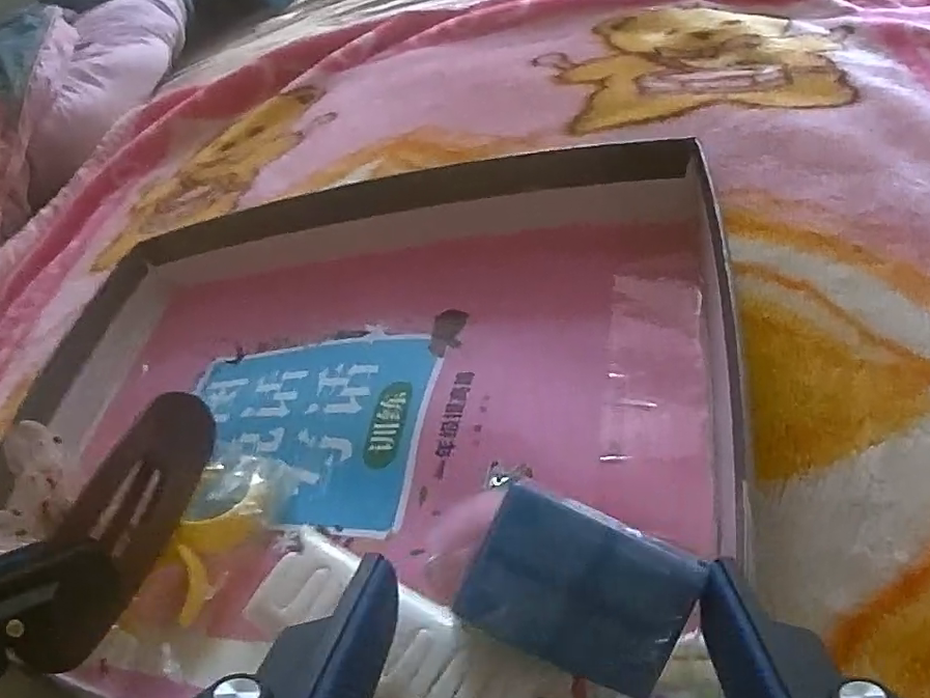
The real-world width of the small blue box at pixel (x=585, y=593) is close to 41 millimetres.
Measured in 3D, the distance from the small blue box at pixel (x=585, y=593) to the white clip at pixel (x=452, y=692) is 33 millimetres.
